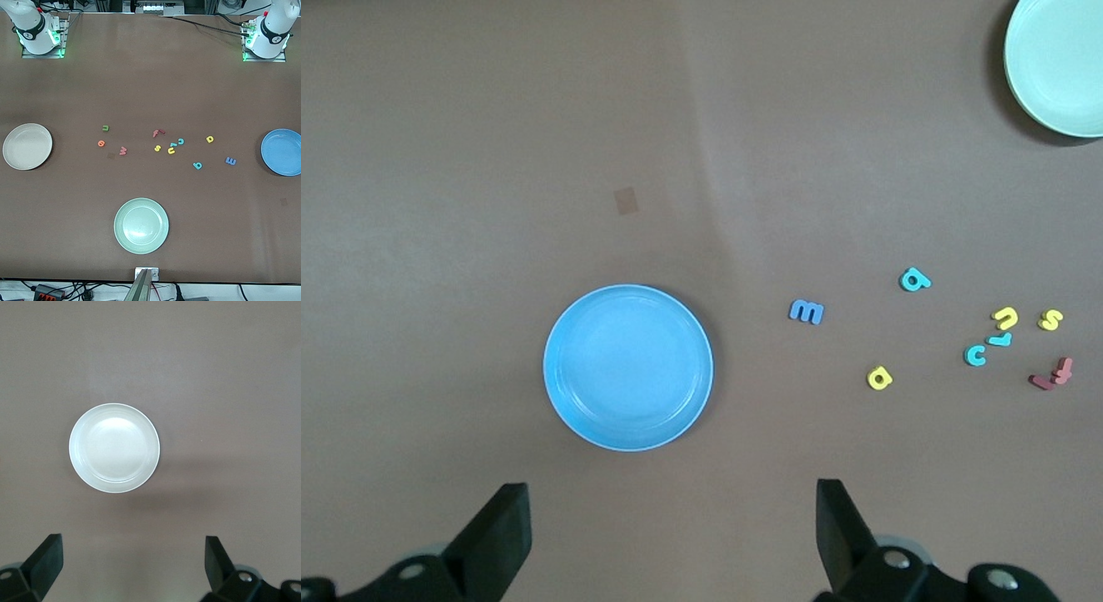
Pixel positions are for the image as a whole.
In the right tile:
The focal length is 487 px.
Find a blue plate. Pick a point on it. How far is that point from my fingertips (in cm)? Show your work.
Where the fingertips would meet: pixel (675, 490), depth ≈ 16.4 cm
Blue plate: pixel (628, 368), depth ≈ 58.4 cm
Ahead = object depth - fingertip depth = 58.4 - 16.4 = 42.0 cm
Right of the fingertips ≈ -8.3 cm
Down from the fingertips ≈ 1.2 cm
Straight-line distance = √(ahead² + right² + down²) = √(42.0² + (-8.3)² + 1.2²) = 42.8 cm
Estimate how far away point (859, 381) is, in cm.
58.9
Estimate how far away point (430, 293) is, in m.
0.584
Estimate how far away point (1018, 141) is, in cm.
56.4
